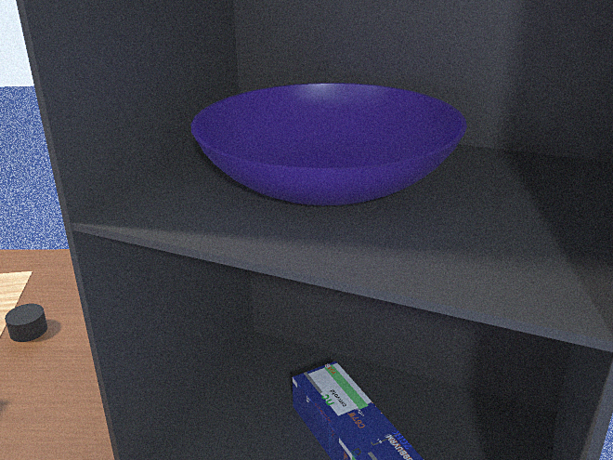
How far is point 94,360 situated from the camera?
435 mm

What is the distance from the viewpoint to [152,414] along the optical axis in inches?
20.20

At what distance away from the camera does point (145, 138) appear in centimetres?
43.7

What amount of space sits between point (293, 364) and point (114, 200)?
0.29m

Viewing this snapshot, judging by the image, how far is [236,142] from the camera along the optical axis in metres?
0.45

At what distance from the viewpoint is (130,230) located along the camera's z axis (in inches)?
14.67

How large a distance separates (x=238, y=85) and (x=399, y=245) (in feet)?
0.87

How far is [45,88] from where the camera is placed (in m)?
0.34

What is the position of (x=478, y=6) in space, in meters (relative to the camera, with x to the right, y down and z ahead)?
(0.123, -0.159, 0.444)

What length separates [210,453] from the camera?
0.53 m

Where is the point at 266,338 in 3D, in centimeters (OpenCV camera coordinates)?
(-4.3, 11.6, 66.5)

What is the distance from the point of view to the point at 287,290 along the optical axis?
63.2 cm

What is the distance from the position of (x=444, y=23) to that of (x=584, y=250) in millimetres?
204

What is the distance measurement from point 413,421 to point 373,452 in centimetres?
8.9

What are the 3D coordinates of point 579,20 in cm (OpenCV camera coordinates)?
(18.4, -14.1, 42.4)

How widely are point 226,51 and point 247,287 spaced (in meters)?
0.24

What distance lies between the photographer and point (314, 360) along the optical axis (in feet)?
2.08

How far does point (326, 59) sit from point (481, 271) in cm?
25.2
